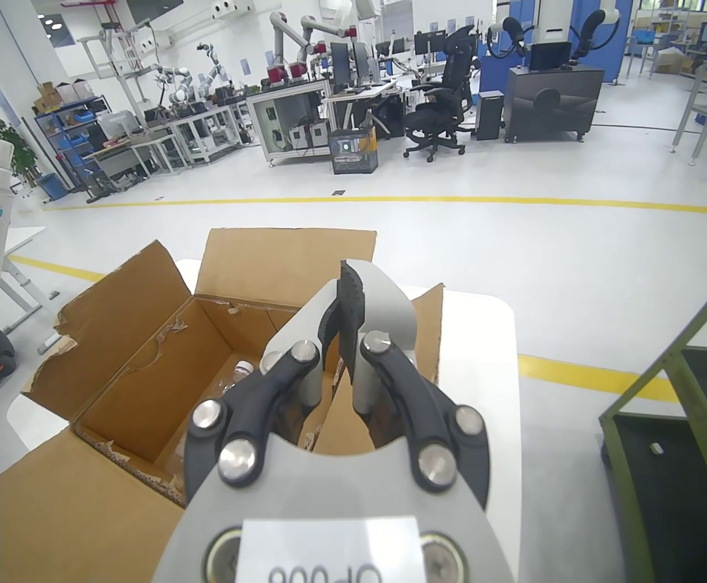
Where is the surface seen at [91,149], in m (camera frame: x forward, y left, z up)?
(4.190, 4.307, 2.263)

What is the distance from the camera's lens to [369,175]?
2.806 metres

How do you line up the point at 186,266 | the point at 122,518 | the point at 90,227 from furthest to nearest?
the point at 90,227 > the point at 186,266 > the point at 122,518

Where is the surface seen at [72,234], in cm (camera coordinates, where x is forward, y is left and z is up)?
(313.0, 343.2, 59.9)

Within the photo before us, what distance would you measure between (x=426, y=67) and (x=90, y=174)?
577.7cm

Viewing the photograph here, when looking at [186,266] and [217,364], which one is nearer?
[217,364]

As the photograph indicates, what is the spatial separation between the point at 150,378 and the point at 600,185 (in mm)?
2955

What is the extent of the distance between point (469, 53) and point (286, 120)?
218.8 centimetres

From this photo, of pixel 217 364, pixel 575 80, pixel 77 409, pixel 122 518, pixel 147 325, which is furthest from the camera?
pixel 575 80

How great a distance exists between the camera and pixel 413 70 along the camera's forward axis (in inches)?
178.17

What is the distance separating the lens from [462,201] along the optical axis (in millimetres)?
2092

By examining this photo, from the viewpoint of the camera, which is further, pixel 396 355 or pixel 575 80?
pixel 575 80

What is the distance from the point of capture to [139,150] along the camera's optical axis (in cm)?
431.4

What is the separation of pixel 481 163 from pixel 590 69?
1.346 meters

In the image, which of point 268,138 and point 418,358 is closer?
point 418,358

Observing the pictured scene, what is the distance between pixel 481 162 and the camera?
2.609 meters

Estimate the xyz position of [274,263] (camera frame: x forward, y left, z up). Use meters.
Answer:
(0.404, 0.108, 0.028)

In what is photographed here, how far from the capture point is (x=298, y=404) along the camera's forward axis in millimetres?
84

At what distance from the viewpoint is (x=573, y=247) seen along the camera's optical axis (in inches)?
58.75

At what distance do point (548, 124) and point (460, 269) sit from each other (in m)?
2.483

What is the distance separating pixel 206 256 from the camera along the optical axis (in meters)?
0.446

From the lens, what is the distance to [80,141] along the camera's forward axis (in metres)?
4.163

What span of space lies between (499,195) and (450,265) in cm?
98.7
